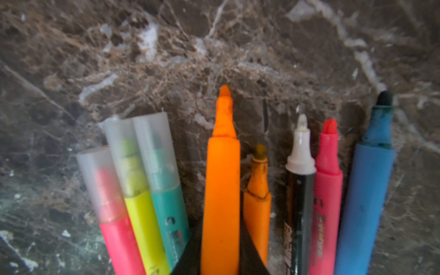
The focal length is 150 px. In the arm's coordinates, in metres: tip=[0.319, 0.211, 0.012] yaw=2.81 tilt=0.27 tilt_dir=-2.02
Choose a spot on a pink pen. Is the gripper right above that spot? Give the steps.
Pink pen: pixel (119, 237)
Where the gripper would land: (220, 221)
Offset right in the picture ~ -0.053 m
Offset up in the picture ~ 0.003 m
Picture right, in the arm's axes = (cos(yaw), sin(yaw)) = (cos(2.81), sin(2.81)) = (-0.946, 0.326)
Picture up, in the arm's axes = (-sin(yaw), cos(yaw)) = (-0.326, -0.946)
Move = offset right * picture right + offset up * picture up = -0.053 * (-0.946, 0.326) + 0.003 * (-0.326, -0.946) = (0.049, -0.020) m
Goal = tip + move = (0.319, 0.211) + (0.049, -0.020) = (0.368, 0.191) m
Length of the move = sqrt(0.049**2 + (-0.020)**2) = 0.053 m
Lined up (within 0.02 m)? 0.053 >= 0.02, so no
